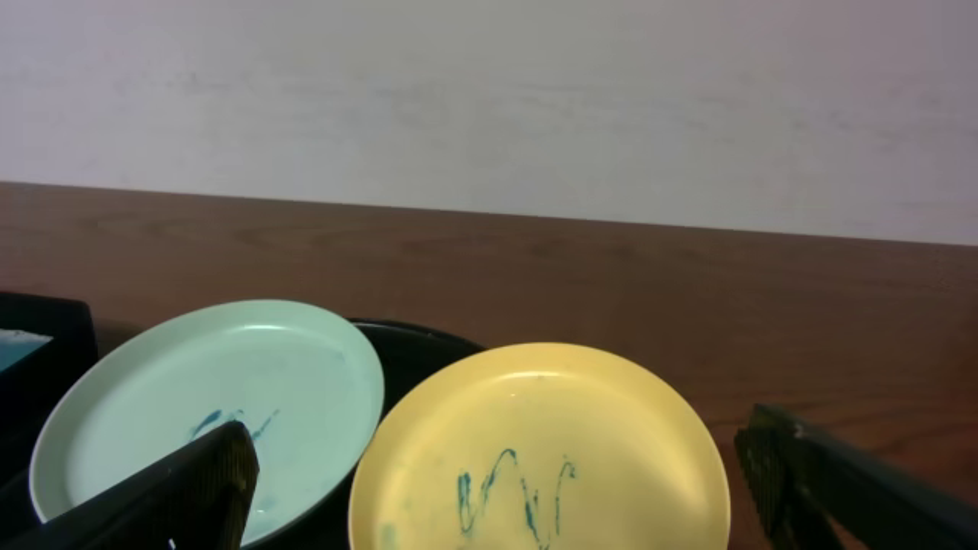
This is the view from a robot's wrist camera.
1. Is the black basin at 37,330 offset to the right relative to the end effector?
nope
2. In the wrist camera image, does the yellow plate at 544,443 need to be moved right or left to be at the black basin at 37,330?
left
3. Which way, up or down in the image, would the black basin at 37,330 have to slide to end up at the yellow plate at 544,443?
down
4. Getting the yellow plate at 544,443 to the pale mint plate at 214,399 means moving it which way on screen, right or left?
left
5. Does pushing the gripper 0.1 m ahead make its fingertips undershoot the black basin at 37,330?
yep
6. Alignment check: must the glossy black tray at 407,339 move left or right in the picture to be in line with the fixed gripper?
right
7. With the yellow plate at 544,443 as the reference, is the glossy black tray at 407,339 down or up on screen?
up
